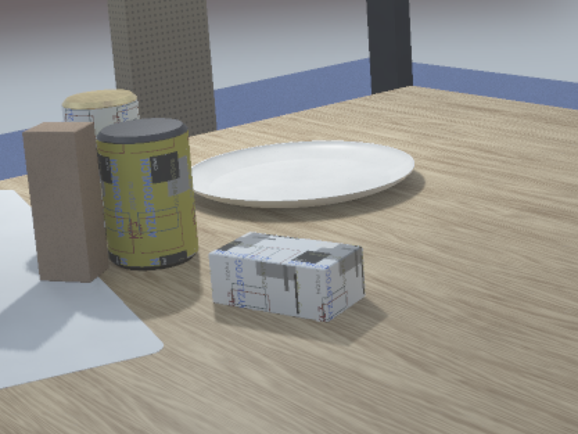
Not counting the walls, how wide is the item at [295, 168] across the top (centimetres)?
22.0 centimeters

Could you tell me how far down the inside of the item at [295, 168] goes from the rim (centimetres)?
1.3 centimeters

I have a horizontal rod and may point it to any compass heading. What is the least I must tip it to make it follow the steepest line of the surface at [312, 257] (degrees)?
0 degrees

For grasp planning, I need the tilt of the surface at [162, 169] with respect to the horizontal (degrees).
90 degrees

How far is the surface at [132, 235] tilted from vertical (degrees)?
0 degrees

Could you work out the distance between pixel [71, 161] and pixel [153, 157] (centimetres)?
6.4 centimeters

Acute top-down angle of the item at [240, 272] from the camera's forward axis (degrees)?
57 degrees

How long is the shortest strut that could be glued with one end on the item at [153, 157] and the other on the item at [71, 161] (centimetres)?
0.4 centimeters

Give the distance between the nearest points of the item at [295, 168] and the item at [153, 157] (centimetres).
7.9 centimeters

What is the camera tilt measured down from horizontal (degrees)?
17 degrees

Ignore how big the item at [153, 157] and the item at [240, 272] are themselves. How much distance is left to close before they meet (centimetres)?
7.1 centimeters

